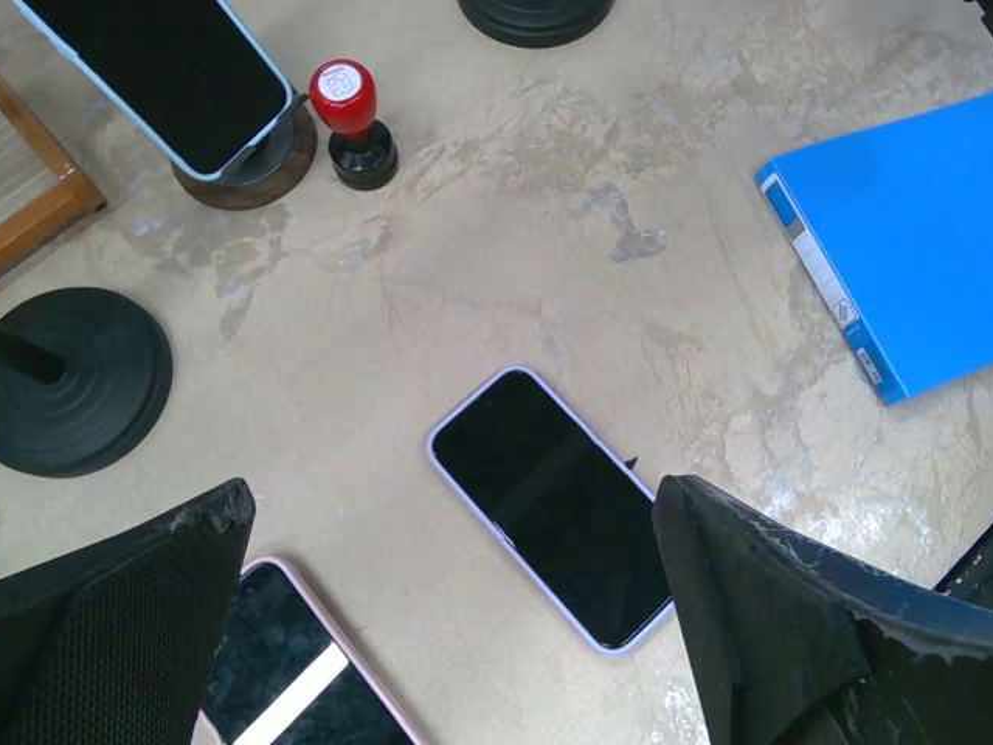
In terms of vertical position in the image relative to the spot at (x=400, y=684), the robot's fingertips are further up.
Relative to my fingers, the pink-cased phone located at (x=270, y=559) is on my left.
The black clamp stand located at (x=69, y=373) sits 0.319 m from the gripper's fingertips.
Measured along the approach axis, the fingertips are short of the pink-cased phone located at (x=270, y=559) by 0.082 m.
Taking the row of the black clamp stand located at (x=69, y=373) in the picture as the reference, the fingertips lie below it.
